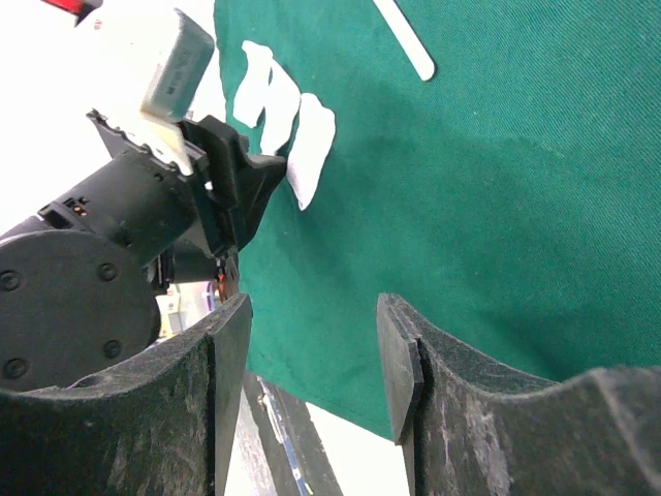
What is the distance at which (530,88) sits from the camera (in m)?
0.143

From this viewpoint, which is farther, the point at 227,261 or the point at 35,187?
the point at 35,187

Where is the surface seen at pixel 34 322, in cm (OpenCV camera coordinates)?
(-9.2, 2.3, 12.5)

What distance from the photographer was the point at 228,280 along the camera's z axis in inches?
18.79

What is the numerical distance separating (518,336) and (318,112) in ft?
0.622

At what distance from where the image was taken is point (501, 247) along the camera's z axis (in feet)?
0.515

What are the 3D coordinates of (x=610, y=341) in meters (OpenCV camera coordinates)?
(0.086, 0.028, 0.125)

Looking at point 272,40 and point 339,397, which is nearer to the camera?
point 339,397

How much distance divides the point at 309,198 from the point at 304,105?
0.066 m

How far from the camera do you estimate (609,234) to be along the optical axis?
124 mm

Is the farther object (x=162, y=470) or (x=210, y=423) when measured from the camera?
(x=210, y=423)

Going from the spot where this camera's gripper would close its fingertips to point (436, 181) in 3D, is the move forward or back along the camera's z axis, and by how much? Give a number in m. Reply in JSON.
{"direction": "forward", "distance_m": 0.036}

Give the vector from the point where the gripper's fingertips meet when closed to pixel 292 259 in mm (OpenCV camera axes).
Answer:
(-24, -10, 169)

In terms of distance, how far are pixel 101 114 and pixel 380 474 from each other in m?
0.254

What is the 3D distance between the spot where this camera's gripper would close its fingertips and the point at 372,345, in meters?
0.097

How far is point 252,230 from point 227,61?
0.748 ft

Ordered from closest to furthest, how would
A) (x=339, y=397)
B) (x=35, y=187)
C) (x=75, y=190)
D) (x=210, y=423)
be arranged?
(x=210, y=423)
(x=75, y=190)
(x=339, y=397)
(x=35, y=187)

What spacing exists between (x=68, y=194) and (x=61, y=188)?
1.759 ft

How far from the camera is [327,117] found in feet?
0.858

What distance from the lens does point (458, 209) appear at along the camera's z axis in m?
0.175

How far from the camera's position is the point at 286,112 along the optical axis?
31.3 cm

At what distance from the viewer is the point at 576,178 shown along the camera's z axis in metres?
0.132

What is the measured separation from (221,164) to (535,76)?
0.156m

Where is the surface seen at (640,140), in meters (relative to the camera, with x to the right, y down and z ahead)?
(0.088, -0.031, 0.115)

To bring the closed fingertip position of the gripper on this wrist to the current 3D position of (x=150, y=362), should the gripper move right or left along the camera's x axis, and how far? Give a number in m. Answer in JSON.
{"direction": "left", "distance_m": 0.031}

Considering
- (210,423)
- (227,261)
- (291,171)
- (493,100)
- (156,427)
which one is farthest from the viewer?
(227,261)

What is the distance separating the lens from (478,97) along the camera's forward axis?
0.163m
